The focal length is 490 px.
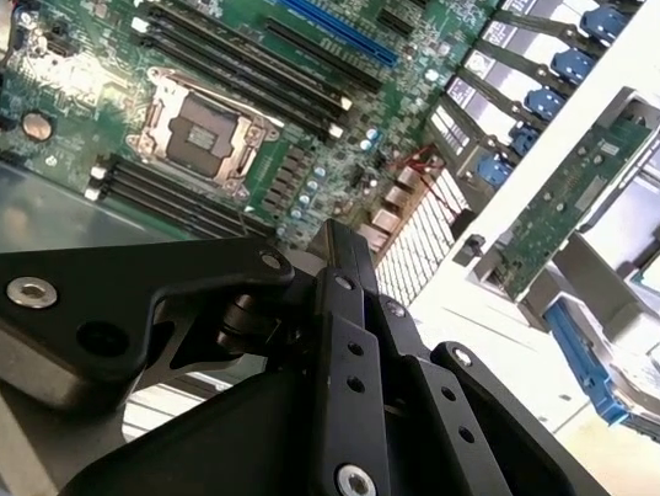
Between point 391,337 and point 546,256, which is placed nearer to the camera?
point 391,337

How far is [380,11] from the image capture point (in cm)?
33.0

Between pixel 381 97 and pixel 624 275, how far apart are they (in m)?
0.290

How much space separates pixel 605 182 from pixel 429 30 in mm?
159

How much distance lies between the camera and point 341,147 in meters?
0.376

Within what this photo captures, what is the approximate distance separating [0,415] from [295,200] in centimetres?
33.7

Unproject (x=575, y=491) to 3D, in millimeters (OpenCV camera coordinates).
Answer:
(43, 42, 83)

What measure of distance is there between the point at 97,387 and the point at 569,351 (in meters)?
0.400

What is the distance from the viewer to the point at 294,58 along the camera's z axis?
343 mm

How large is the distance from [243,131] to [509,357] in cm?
35.9

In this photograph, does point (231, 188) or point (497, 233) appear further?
point (231, 188)

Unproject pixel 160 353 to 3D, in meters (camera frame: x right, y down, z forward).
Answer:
(-0.032, 0.020, 0.089)

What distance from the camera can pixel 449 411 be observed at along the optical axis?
8.5 cm

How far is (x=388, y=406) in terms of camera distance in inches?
3.67

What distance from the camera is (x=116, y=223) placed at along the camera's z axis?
38.8cm

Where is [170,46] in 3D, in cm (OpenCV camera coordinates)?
(-11.0, -13.9, 33.7)

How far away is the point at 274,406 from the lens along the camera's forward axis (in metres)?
0.078

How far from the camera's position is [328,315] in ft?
0.318

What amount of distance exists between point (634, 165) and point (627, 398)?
0.163 meters

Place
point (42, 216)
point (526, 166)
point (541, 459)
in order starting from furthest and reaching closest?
point (42, 216), point (526, 166), point (541, 459)

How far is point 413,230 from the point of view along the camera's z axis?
0.342 metres

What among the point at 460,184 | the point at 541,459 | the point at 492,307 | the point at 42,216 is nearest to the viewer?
the point at 541,459

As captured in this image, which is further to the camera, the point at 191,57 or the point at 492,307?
the point at 492,307
